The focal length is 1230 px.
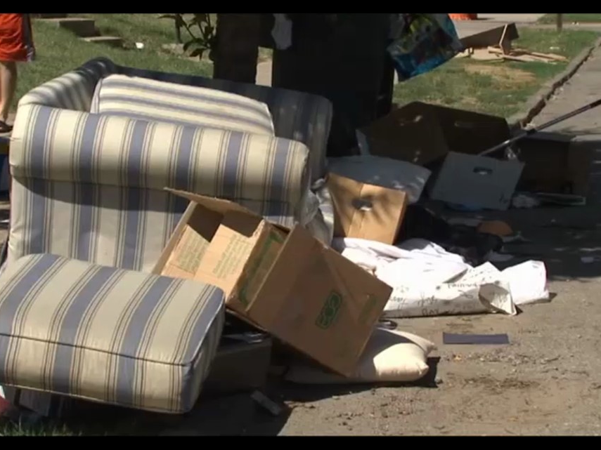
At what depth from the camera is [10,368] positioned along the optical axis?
3.99m

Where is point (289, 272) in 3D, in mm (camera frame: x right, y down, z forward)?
(-42, 175, 4590)

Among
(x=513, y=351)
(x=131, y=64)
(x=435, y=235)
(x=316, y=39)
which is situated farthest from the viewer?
(x=131, y=64)

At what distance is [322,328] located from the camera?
15.4 ft

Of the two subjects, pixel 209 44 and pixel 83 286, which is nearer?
pixel 83 286

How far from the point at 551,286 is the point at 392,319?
3.48 ft

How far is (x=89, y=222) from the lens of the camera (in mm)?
5082

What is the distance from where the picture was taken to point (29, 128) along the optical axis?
4.90 m

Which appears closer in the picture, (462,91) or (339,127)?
(339,127)

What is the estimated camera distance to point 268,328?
14.9 ft

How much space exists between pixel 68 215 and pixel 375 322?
134cm

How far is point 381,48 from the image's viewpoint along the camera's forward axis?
829cm

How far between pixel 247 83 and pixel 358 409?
2735mm

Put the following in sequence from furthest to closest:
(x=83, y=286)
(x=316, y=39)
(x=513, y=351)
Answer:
(x=316, y=39) → (x=513, y=351) → (x=83, y=286)

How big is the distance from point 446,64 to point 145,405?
551 inches

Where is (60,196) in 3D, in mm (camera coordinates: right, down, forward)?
(-983, -115, 5027)

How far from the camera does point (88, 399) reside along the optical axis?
4.00 meters

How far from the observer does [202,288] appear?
172 inches

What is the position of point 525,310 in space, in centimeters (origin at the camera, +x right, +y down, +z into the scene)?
(106, 40, 581)

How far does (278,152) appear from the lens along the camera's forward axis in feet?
16.1

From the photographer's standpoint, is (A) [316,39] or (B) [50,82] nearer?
(B) [50,82]

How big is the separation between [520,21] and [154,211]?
2567cm

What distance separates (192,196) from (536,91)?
36.2ft
